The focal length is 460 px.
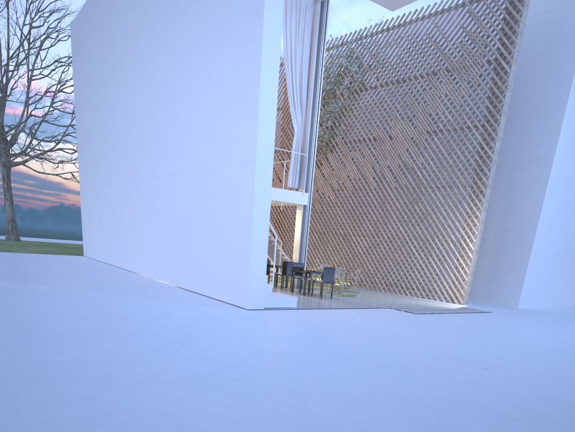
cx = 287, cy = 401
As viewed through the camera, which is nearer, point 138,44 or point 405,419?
point 405,419

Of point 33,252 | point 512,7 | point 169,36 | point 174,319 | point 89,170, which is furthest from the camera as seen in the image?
point 33,252

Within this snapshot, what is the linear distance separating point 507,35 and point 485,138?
1.21 m

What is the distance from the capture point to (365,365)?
2945 mm

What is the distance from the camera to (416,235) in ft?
24.7

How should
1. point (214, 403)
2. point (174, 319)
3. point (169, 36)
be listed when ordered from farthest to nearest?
point (169, 36) > point (174, 319) > point (214, 403)

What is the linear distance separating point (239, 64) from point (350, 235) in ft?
15.0

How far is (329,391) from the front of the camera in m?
2.36

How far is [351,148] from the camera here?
822 centimetres

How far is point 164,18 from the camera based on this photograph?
18.2ft

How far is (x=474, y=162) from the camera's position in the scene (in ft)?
21.8

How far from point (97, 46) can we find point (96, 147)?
154 cm

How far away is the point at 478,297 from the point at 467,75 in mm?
3244

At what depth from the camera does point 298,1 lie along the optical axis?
601 centimetres

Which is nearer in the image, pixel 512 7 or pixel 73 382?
pixel 73 382

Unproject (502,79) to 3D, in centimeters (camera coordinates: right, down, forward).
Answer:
(291, -436, 624)

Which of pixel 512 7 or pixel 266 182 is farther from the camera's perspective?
pixel 512 7

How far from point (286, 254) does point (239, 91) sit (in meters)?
5.64

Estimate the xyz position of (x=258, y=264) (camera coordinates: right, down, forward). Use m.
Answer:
(-0.29, -1.39, 4.66)

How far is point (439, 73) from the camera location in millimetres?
6819

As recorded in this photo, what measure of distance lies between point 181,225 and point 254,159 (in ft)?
6.19

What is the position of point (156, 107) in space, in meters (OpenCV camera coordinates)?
(-1.72, -3.87, 6.08)

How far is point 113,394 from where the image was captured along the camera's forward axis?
2050 millimetres
